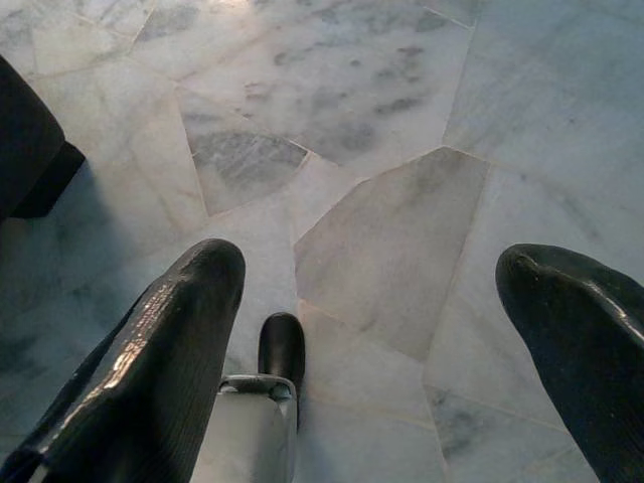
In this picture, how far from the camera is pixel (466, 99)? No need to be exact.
approx. 70 centimeters
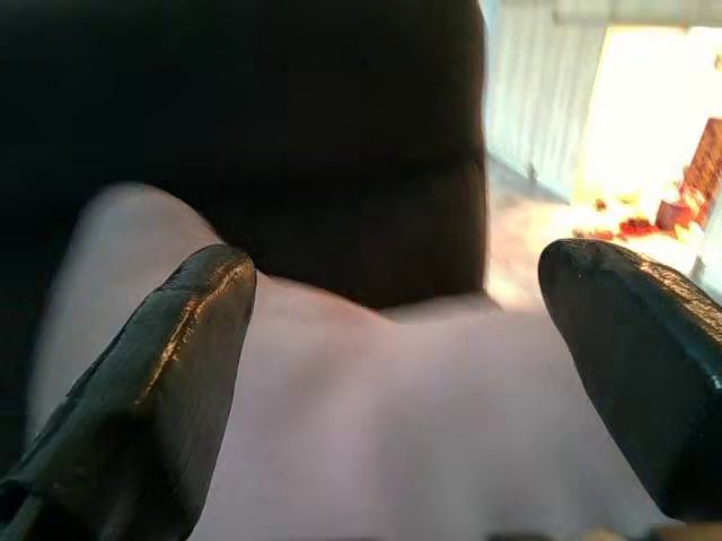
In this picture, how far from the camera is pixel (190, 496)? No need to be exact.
approx. 7 centimeters
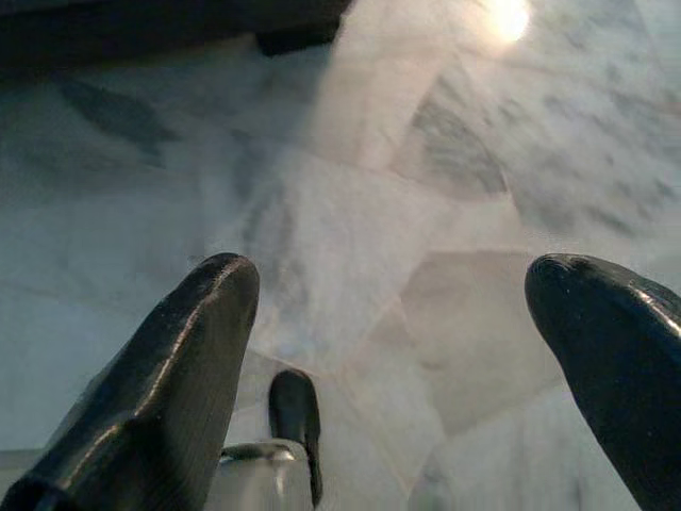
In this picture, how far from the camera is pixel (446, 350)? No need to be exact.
approx. 63 centimeters
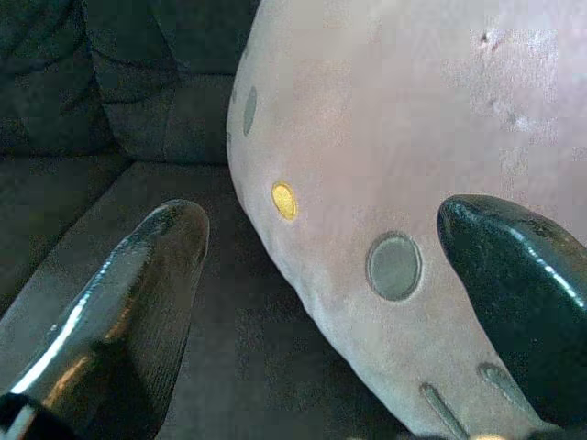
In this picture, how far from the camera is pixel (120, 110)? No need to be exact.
approx. 52 centimeters
